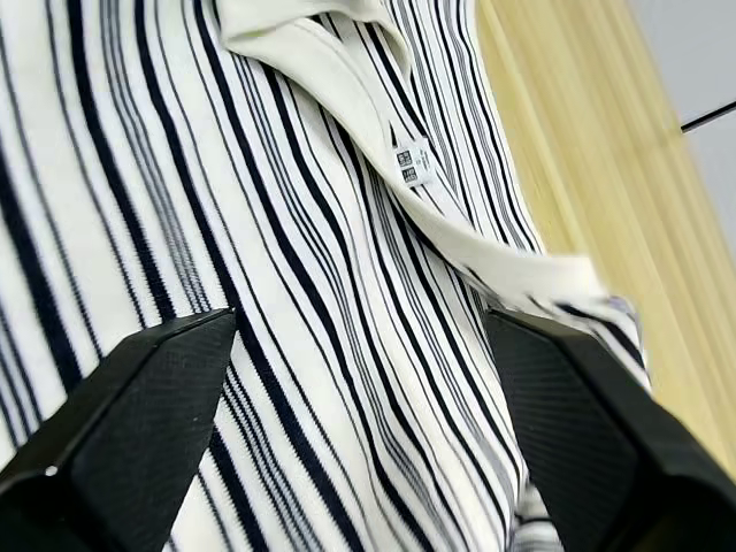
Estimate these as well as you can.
Prompt: Please tell me the depth of pixel (450, 521) as seen from the camera. Round it. Say it as you would aloud.
Response: Thirteen centimetres.

Prompt: Along the viewing direction, how far away is pixel (323, 207)? Round it. Say it as you would aloud.
Response: Fourteen centimetres.

Prompt: Does pixel (610, 109) sit beyond the 20 centimetres mark from the camera? Write 1 for yes and 0 for no.
Response: 1

Prompt: Which of these two is further from the camera: pixel (263, 291), pixel (526, 431)?
Response: Pixel (263, 291).

